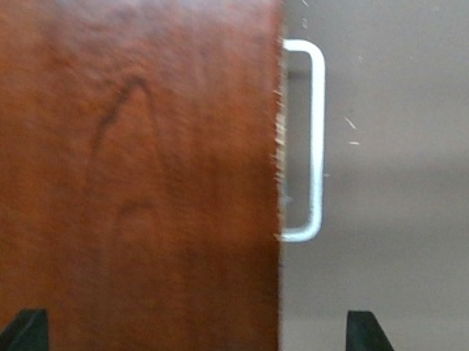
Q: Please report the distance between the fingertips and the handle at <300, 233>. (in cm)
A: 43.8 cm, roughly.
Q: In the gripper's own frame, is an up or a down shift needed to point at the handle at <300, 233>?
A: Go down.
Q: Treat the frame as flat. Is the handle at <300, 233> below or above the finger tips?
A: The handle at <300, 233> appears above the finger tips in the frame.
